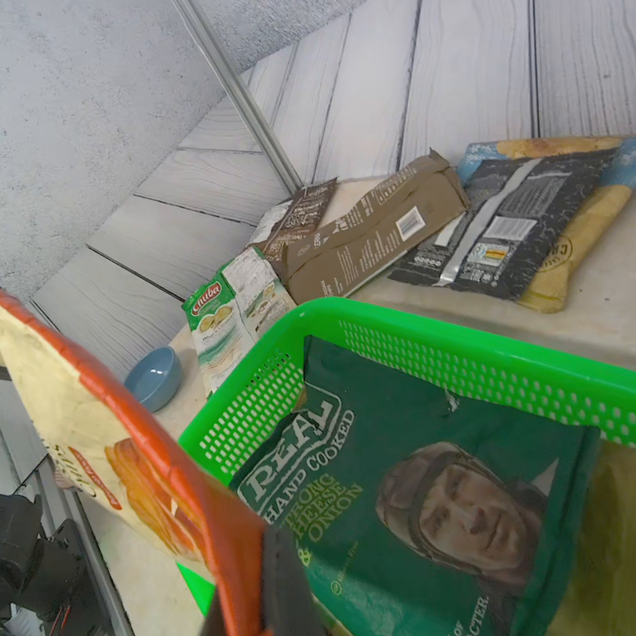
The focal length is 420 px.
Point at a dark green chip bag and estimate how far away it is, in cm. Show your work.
Pixel: (424, 487)
Endpoints: (246, 465), (571, 570)
Size in pixels = sqrt((571 - 246)^2 + (570 - 465)^2) = 342 px
Actual size: about 24.9 cm
Distance from the camera = focal length * actual size / size in pixels = 420 * 24.9 / 342 = 30.6 cm
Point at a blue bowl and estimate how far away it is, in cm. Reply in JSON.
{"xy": [152, 382], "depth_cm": 67.2}
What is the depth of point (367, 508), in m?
0.31
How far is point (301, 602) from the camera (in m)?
0.07
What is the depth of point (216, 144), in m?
0.85
